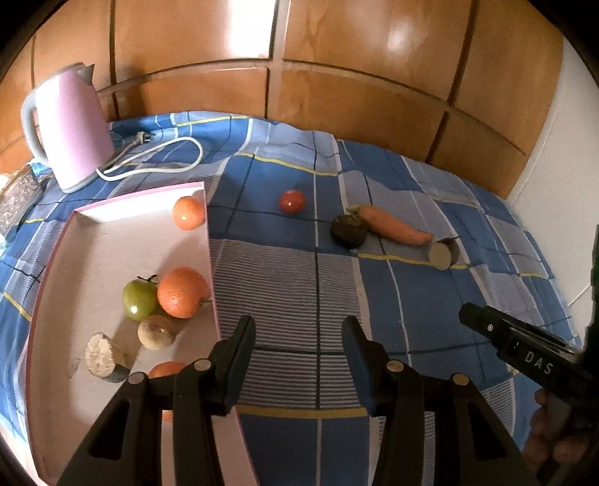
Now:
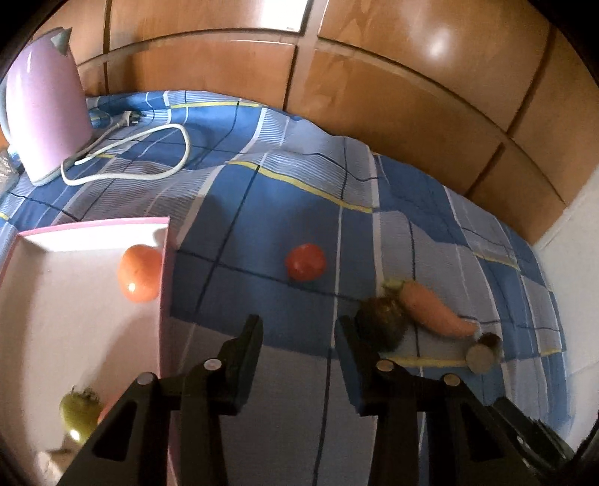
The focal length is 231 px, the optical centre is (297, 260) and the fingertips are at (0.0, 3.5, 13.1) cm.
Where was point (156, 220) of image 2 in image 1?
[194, 185]
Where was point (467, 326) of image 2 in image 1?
[423, 235]
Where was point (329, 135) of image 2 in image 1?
[301, 130]
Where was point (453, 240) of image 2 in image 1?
[408, 188]
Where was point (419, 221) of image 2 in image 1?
[376, 178]
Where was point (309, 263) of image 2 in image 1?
[294, 201]
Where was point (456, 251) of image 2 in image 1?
[411, 194]
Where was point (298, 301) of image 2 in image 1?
[291, 224]
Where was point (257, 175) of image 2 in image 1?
[253, 160]
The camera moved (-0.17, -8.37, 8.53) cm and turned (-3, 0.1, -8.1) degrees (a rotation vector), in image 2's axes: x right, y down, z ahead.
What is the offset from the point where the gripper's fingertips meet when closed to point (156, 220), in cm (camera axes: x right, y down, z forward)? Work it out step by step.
Same point in image 1: (194, 185)
Lens distortion: too large to triangulate
Depth ≈ 13.7 cm
Right of the camera ≈ -9.8 cm
Down from the camera ≈ -2.8 cm
Offset = (right, down, depth) - fingertips = (-9.8, -2.8, 13.7) - (0.0, 3.5, 13.1) = (-9.8, -6.3, 0.6) cm
Between the fingers? no
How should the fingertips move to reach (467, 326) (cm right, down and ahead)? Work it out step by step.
Same point in image 1: (423, 235)
Lens distortion: too large to triangulate
Depth ≈ 16.3 cm
Right of the camera ≈ 15.7 cm
Down from the camera ≈ 6.1 cm
Offset = (right, down, depth) - fingertips = (15.7, 6.1, 16.3) - (0.0, 3.5, 13.1) = (15.7, 2.6, 3.2) cm
Between the fingers? no
